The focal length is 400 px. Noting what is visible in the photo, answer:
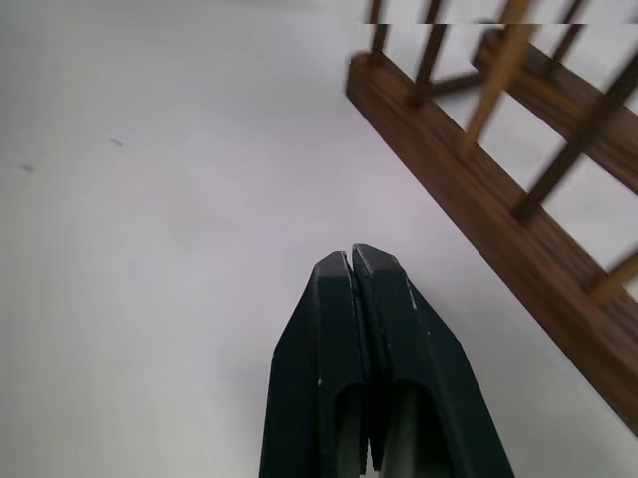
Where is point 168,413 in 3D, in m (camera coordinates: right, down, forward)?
(-0.043, 0.052, 0.116)

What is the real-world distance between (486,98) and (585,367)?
102mm

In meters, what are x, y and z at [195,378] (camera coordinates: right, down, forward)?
(-0.037, 0.044, 0.123)

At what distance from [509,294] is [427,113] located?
92 mm

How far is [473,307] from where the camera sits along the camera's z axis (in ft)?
0.483

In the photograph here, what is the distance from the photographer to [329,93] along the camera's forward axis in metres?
0.219

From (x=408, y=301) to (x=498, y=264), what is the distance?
0.100 meters

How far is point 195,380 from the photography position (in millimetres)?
122

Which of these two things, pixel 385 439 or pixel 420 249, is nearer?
pixel 385 439

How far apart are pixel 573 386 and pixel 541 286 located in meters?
0.035

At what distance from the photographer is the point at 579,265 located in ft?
0.459

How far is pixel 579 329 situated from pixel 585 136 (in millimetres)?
63

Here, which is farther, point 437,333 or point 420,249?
point 420,249

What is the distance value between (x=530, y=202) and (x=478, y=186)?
0.074ft

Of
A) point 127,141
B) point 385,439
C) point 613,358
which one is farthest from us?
point 127,141

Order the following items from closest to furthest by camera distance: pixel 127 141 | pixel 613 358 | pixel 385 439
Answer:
pixel 385 439 < pixel 613 358 < pixel 127 141

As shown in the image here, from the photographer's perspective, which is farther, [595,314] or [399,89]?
[399,89]

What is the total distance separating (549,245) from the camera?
5.70 inches

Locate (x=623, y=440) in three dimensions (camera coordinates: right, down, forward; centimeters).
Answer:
(9.7, 6.3, 12.3)

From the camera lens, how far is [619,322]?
12.8 cm

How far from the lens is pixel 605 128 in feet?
0.386

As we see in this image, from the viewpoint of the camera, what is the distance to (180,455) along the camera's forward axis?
0.361ft

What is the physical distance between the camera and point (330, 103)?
21.4 cm
